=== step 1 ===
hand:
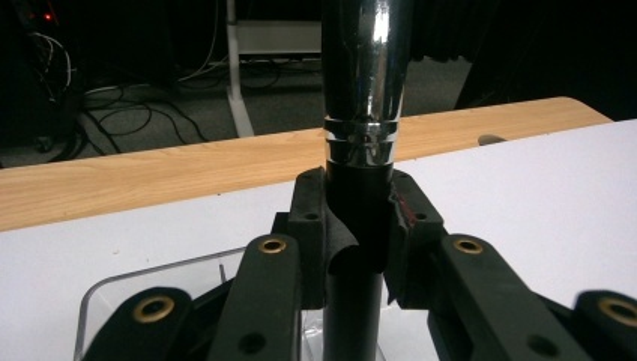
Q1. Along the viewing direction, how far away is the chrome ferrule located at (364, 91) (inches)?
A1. 3.0 inches, roughly.

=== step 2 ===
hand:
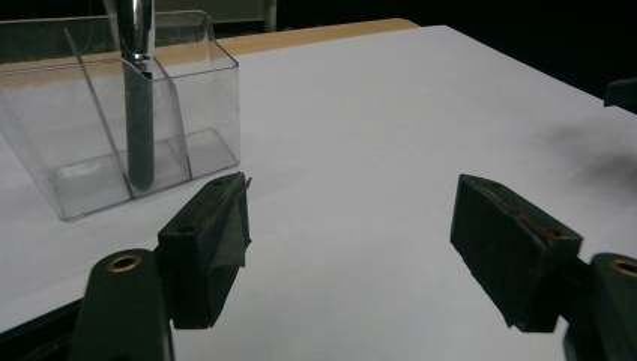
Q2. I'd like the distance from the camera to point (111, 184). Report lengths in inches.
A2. That's 8.2 inches.

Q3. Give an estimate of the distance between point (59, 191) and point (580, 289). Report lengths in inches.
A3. It's about 9.6 inches.

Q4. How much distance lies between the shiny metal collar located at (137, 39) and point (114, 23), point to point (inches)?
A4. The distance is about 0.9 inches.

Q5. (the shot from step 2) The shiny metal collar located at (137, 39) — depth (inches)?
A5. Its depth is about 7.8 inches.

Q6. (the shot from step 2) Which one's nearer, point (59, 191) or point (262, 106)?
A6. Point (59, 191) is nearer.

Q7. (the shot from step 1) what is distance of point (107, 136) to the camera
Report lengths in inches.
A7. The camera is 53.3 inches from point (107, 136).

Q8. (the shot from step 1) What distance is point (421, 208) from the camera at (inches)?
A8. 3.2 inches.

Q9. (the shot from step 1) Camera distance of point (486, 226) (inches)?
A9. 11.3 inches.

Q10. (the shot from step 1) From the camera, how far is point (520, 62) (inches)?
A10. I'd say 48.8 inches.

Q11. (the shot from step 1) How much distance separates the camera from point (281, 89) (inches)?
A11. Around 70.1 inches.

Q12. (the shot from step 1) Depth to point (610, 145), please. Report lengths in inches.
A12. The camera is 16.2 inches from point (610, 145).

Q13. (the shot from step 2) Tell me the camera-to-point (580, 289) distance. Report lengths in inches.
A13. About 2.5 inches from the camera.

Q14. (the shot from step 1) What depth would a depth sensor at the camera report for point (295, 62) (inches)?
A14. Depth: 78.8 inches.

